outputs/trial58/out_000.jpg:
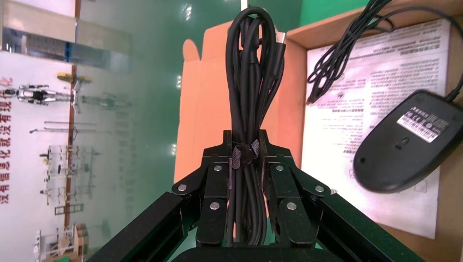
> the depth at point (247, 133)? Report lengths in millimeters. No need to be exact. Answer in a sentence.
It's roughly 156 mm from the lens.
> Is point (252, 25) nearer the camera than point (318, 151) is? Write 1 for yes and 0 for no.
1
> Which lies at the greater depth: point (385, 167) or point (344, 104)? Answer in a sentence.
Point (344, 104) is further.
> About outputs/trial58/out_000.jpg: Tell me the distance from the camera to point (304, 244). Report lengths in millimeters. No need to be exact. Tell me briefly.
About 78 mm.
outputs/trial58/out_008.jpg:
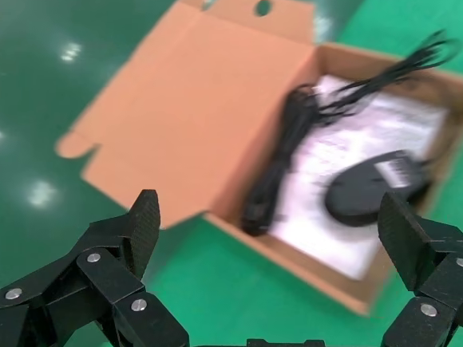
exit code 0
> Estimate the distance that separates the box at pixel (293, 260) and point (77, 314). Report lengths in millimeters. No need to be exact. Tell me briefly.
~278 mm
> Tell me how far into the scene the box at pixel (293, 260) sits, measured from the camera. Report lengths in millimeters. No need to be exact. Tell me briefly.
Depth: 355 mm.
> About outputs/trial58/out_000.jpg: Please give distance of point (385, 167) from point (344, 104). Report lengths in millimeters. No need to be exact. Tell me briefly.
Estimated: 89 mm.
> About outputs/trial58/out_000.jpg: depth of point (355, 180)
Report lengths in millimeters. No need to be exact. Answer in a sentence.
The camera is 278 mm from point (355, 180).
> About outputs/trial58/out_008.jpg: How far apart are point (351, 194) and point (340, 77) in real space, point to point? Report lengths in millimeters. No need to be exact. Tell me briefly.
About 167 mm.
